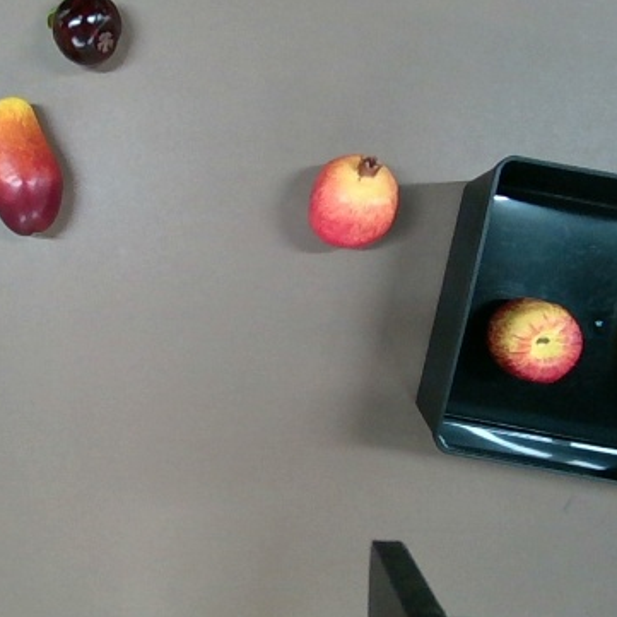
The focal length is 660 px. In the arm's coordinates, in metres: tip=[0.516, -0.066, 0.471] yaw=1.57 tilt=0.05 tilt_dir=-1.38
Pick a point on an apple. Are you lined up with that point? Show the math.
Apple: pixel (356, 190)
Where the gripper would land: (230, 341)
Gap right in the image: about 0.109 m
Gap up in the image: about 0.133 m
Image right, in the arm's axes = (cos(yaw), sin(yaw)) = (cos(1.57), sin(1.57)) = (0.001, 1.000)
Image up, in the arm's axes = (-sin(yaw), cos(yaw)) = (-1.000, 0.001)
Move = gap right * image right + gap up * image up = 0.109 * (0.001, 1.000) + 0.133 * (-1.000, 0.001) = (-0.133, 0.109) m
Target = tip + move = (0.516, -0.066) + (-0.133, 0.109) = (0.383, 0.043) m
Length of the move = sqrt((-0.133)^2 + 0.109^2) = 0.172 m
Lined up (within 0.02 m)? 0.172 >= 0.02, so no
